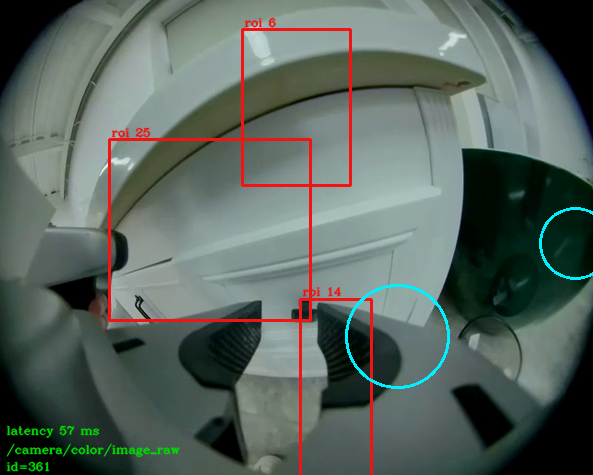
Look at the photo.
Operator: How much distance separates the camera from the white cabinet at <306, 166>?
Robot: 100 mm
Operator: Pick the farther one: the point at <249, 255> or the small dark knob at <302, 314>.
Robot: The small dark knob at <302, 314>
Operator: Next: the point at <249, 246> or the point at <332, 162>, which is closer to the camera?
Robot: The point at <332, 162>
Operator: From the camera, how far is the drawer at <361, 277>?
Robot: 144 mm
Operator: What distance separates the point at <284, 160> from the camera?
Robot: 99 mm
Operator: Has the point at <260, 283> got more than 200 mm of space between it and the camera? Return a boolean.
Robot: False
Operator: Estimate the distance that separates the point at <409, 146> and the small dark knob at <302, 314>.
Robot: 206 mm
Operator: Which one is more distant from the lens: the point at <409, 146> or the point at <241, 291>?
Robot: The point at <241, 291>
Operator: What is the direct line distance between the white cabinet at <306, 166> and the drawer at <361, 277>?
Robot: 128 mm
